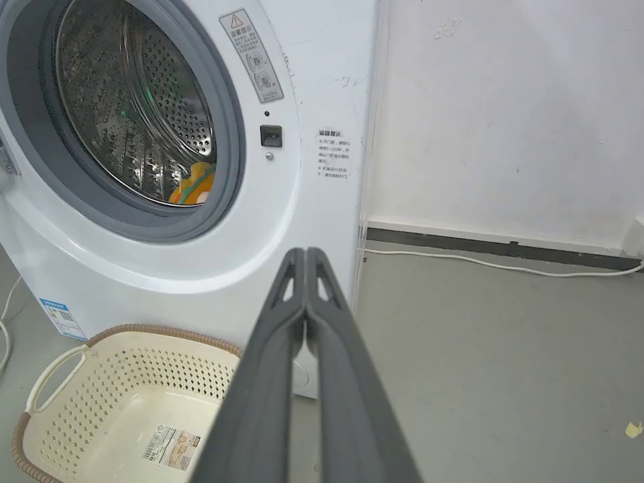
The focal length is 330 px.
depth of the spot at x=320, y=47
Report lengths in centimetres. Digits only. 26.4
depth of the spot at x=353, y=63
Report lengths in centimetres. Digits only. 26.6
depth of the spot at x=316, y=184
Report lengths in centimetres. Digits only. 33.3
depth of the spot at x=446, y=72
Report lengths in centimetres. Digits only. 71.9
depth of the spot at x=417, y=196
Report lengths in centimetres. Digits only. 89.3
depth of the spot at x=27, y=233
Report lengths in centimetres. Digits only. 48.1
